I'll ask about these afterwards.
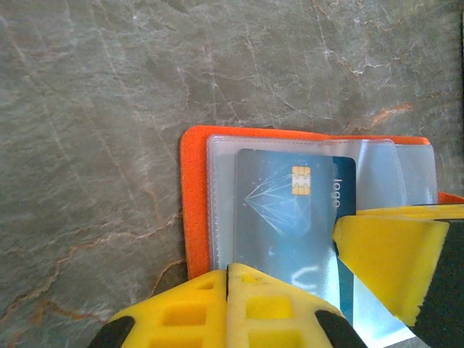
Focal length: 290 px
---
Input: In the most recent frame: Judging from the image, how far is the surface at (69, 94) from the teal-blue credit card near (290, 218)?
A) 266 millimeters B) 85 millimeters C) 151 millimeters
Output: B
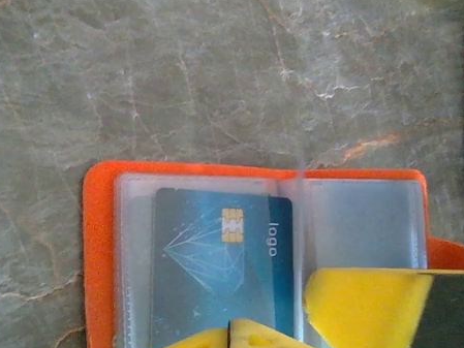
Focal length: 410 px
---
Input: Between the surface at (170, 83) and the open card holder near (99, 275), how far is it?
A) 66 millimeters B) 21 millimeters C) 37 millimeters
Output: A
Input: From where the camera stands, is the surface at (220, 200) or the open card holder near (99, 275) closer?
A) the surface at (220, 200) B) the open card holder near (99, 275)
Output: B
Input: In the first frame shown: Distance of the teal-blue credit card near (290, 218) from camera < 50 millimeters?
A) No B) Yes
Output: A
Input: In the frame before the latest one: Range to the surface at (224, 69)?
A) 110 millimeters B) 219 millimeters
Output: A
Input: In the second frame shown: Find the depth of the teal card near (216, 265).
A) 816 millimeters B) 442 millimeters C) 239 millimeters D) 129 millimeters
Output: D
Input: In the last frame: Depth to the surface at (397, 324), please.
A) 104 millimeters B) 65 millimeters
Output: A
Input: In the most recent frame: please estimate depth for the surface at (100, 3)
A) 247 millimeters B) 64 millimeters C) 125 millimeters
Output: C
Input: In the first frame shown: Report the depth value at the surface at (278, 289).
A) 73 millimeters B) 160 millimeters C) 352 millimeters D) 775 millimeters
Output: A
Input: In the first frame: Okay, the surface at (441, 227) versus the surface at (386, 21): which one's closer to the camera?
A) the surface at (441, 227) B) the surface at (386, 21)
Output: A
